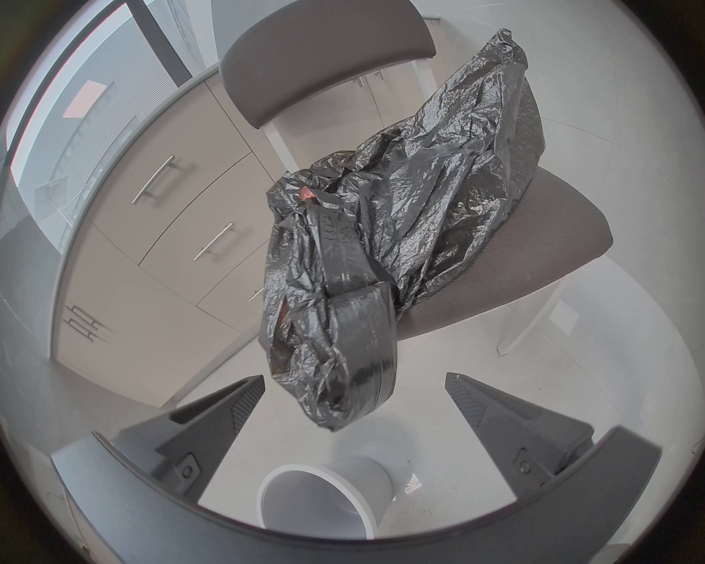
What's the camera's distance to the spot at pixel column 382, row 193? Around 20.3 centimeters.
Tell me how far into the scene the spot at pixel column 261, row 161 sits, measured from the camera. Maybe 39.9 centimeters.
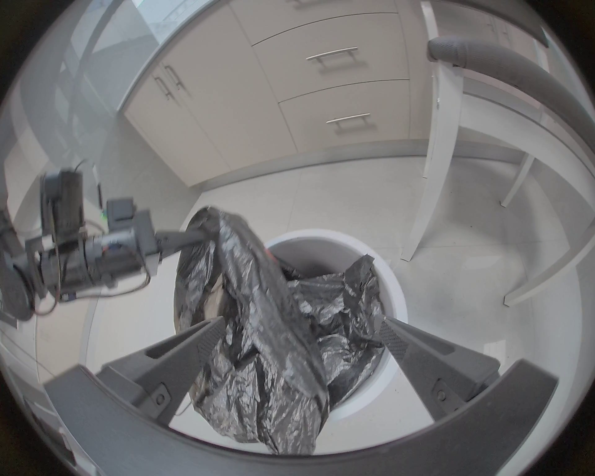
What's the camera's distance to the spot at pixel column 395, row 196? Around 49.3 centimeters.
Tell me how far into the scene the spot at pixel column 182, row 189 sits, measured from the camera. Maybe 87.6 centimeters.
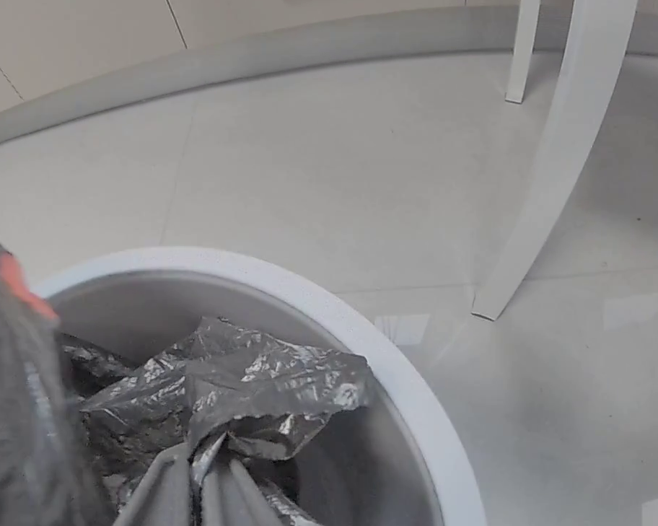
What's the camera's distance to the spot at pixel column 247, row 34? Around 53.3 centimeters.
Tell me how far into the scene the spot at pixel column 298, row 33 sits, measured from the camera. Maybe 58.7 centimeters.
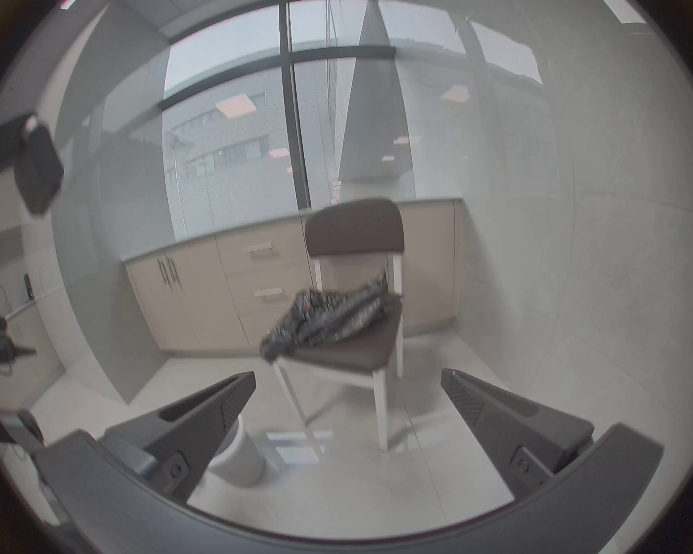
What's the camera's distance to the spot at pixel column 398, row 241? Around 65.4 centimeters.
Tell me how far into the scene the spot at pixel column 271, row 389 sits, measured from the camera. Maybe 87.1 centimeters.
